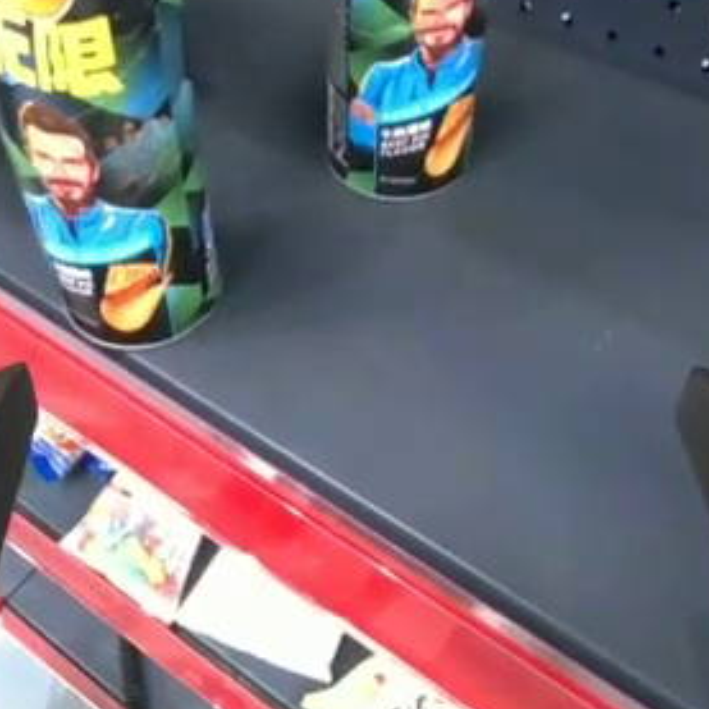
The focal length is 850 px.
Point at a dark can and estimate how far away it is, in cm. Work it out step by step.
Position in the image: (408, 49)
Edges: (328, 76), (474, 82)
Span in pixels = √((474 - 328)² + (82 - 76)²) = 146 px
Actual span ≈ 5.7 cm
Depth = focal length × actual span / span in pixels = 850 × 5.7 / 146 = 33.2 cm
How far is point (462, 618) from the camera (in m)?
0.260
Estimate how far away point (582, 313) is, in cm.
32.0
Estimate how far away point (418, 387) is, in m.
0.303
